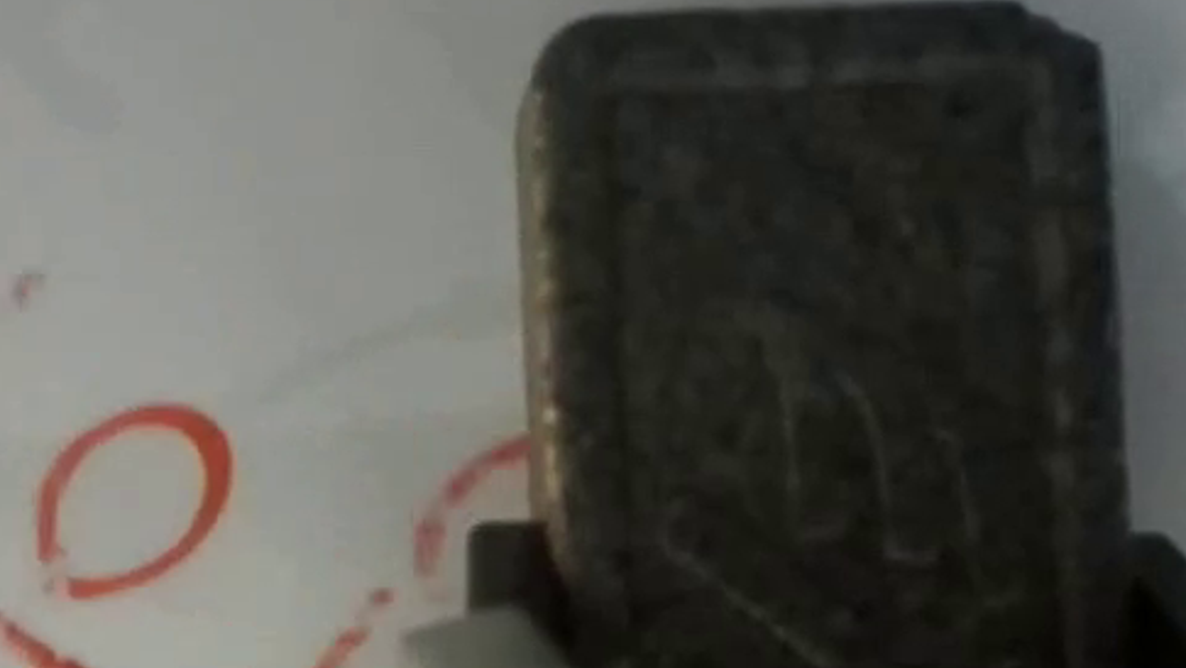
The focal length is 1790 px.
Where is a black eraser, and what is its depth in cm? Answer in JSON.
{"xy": [822, 221], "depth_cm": 15.3}
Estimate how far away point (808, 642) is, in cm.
14.9
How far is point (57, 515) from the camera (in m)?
0.185
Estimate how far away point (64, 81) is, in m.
0.186
